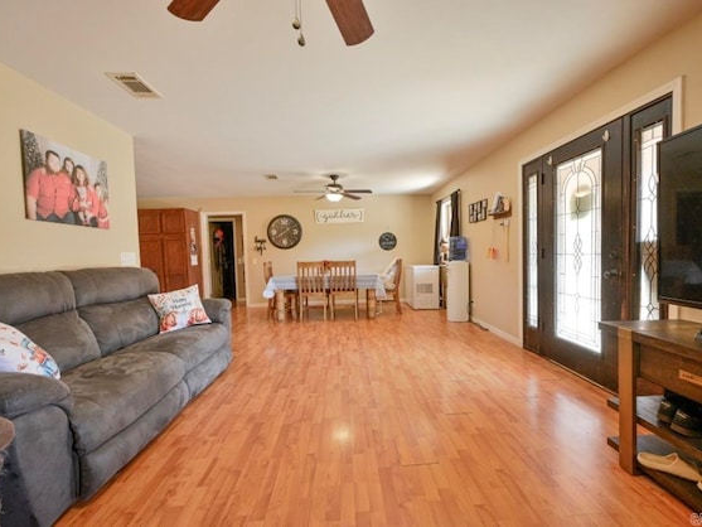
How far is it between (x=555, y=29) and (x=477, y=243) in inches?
122

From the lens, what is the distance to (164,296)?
2.92 metres

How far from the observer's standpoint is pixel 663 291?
1561 millimetres

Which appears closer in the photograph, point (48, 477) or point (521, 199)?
point (48, 477)

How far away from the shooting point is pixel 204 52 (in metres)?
2.00

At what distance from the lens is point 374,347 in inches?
146

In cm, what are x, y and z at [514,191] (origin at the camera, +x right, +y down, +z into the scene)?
(187, -82, 360)

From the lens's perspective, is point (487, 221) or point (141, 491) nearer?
point (141, 491)

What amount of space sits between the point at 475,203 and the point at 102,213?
4.40 meters

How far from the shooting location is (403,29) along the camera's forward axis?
181 cm

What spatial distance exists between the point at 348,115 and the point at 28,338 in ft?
8.86

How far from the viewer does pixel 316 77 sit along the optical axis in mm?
2303

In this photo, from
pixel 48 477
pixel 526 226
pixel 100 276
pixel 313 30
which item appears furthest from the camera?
pixel 526 226

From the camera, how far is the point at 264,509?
140cm

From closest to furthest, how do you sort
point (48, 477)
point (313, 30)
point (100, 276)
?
point (48, 477) < point (313, 30) < point (100, 276)

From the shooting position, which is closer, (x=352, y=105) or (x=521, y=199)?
(x=352, y=105)

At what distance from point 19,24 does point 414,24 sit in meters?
2.10

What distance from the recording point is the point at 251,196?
21.9 feet

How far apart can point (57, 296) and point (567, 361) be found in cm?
391

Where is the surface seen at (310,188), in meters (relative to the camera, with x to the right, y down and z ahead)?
(-0.74, -1.40, 6.04)

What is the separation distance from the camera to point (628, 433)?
1.51 metres

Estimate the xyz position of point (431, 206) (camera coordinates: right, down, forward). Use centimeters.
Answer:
(176, -124, 691)

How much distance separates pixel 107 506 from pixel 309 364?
1.85 m
